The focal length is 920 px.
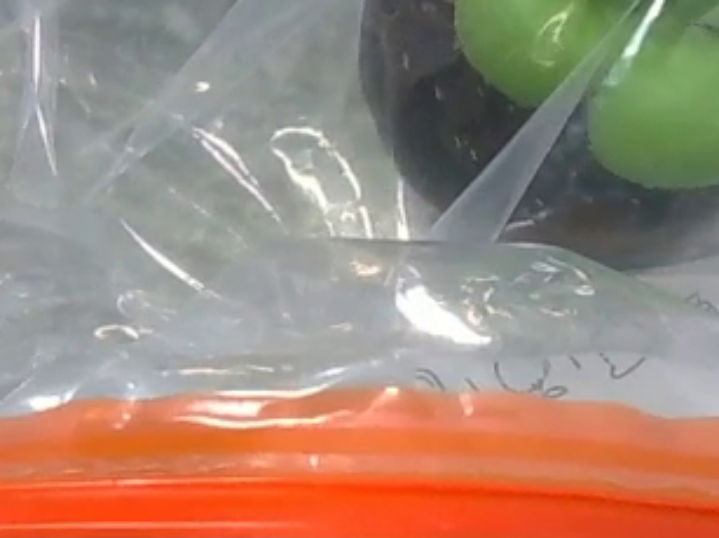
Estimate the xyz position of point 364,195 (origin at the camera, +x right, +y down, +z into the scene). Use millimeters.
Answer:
(1, -13, 170)

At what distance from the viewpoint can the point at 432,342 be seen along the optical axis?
6.36 inches

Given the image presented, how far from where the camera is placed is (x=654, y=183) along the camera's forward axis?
154mm

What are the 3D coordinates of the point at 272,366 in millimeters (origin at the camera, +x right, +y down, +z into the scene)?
(-15, 17, 166)

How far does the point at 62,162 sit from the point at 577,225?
0.315 feet

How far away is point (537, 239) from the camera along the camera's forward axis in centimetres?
15.9

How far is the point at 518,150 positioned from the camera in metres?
0.156

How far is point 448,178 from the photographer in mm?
161

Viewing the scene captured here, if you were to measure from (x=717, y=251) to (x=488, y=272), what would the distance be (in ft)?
0.132

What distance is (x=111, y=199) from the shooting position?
0.179 metres

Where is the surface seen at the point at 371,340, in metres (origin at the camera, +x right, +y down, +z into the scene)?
(0.002, 0.013, 0.164)

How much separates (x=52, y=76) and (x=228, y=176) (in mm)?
41

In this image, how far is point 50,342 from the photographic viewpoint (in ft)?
0.571

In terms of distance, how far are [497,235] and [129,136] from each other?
7.2 centimetres

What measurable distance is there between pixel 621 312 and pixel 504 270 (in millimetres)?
22

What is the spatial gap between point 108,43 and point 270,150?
0.040 metres

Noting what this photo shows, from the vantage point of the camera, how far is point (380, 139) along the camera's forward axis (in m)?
0.171

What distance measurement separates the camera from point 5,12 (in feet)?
0.639
